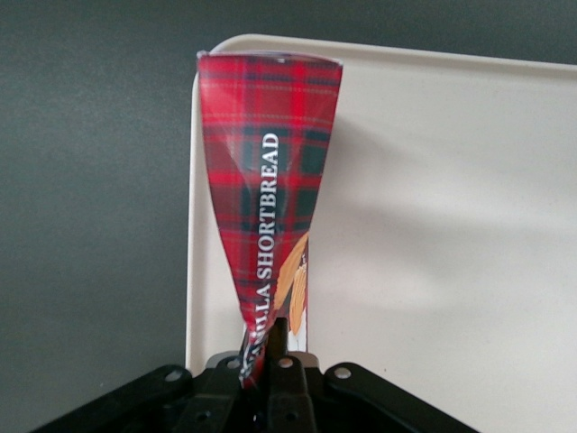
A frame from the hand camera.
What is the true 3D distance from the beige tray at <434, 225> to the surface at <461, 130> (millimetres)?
Approximately 60mm
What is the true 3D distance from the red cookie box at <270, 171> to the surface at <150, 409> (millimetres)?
Approximately 74mm
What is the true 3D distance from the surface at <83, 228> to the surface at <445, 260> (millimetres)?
Approximately 230mm
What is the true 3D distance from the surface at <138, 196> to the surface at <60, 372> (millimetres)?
Approximately 131mm
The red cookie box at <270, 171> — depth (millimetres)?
Approximately 93mm
